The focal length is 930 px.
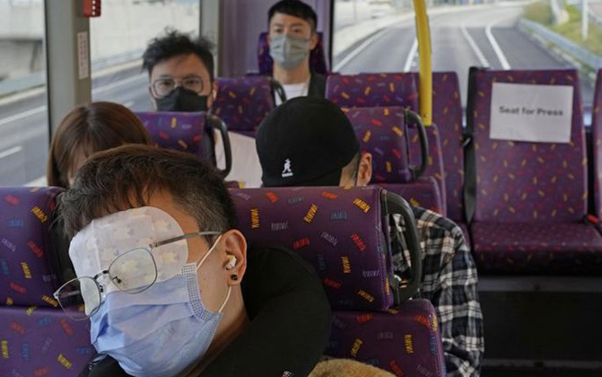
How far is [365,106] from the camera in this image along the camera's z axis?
4.34 metres

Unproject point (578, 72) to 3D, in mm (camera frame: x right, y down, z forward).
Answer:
(1552, -650, 5191)

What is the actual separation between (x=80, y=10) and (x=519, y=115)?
245cm

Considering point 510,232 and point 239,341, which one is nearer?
point 239,341

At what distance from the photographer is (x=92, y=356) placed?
1731 mm

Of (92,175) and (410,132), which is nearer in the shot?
(92,175)

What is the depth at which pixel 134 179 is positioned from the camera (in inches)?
58.6

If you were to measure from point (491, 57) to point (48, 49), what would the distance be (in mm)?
3509

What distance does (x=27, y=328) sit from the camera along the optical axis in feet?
6.02

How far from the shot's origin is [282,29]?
5.20m

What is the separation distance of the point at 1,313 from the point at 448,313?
3.39 feet

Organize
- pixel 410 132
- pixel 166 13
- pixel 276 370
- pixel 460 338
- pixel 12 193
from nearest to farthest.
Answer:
pixel 276 370 → pixel 12 193 → pixel 460 338 → pixel 410 132 → pixel 166 13

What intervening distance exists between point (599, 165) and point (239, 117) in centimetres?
202

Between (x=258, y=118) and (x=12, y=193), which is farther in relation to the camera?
(x=258, y=118)

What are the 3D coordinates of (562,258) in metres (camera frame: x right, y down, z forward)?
(1.28, 0.34, 4.51)

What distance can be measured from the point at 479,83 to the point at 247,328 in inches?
161

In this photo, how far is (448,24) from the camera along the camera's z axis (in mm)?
6641

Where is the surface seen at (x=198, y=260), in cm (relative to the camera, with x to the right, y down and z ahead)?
(-16, 12, 148)

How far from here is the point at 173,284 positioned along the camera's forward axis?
4.74ft

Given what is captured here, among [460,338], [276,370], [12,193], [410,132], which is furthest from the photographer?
[410,132]

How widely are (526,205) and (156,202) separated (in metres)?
3.93

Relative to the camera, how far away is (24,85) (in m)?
3.96

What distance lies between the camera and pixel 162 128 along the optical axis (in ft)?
11.2
